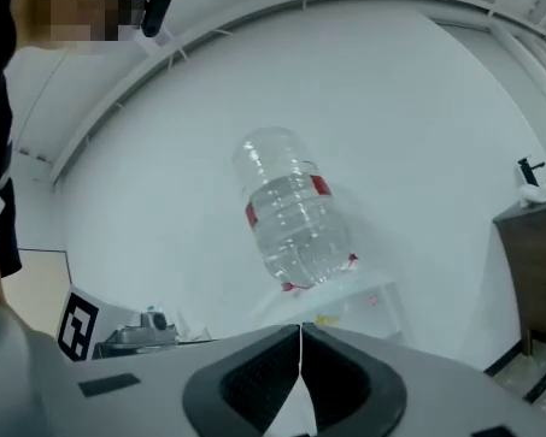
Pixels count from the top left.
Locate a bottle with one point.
(294,214)
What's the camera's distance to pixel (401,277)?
Somewhere near 52.7 centimeters.
